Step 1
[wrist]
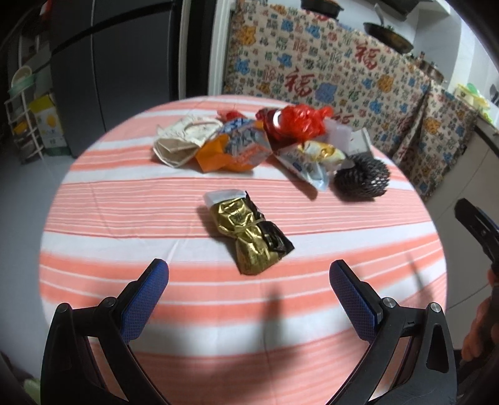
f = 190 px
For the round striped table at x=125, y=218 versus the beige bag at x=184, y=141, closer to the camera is the round striped table.
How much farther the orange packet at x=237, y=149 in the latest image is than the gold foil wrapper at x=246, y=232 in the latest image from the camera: 4 cm.
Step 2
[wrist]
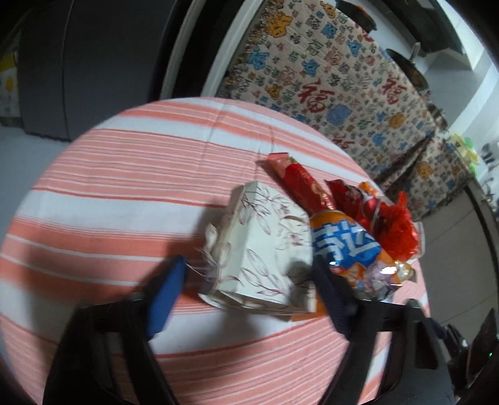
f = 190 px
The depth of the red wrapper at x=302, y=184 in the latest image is 19 cm.
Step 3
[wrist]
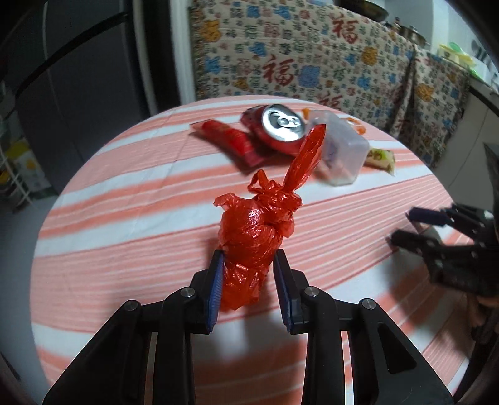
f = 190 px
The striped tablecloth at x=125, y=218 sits 17 cm from the camera.
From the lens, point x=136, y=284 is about 12 cm away.
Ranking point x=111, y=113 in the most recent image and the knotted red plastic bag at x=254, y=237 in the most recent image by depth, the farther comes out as point x=111, y=113 in the most recent image.
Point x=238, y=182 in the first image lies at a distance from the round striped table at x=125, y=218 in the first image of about 14 cm.
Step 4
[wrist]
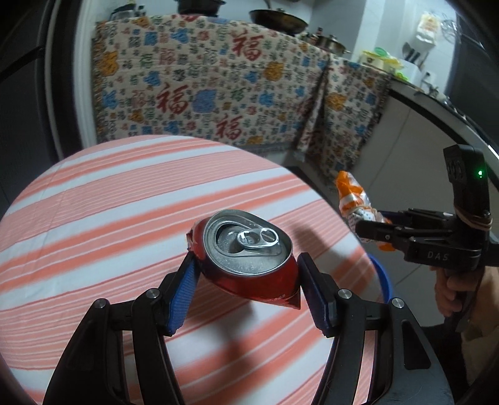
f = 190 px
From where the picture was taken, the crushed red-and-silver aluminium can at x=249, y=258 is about 9 cm away.
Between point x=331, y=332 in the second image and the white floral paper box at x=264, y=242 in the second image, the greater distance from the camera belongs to point x=331, y=332 in the second image.
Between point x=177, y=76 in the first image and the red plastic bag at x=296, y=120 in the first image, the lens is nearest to the red plastic bag at x=296, y=120 in the first image.
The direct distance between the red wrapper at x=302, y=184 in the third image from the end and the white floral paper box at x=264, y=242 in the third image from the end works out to 11 cm.
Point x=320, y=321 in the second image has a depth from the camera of 14 cm.
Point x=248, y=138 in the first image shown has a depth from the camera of 19 cm.
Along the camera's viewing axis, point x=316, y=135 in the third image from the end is 36 cm out.
